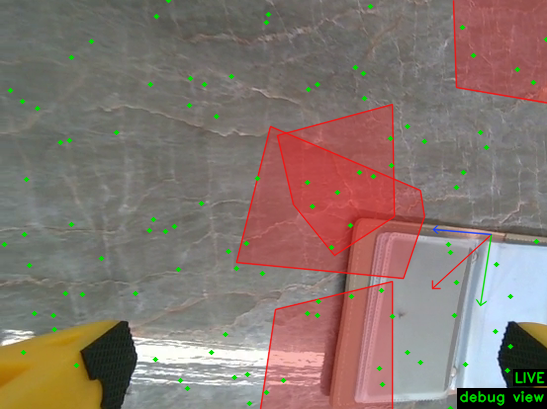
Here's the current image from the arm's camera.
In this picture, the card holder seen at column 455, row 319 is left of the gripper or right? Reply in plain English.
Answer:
Going by the photo, right.
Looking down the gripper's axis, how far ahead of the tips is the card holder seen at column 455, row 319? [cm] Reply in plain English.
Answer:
I'd say 10.1 centimeters.
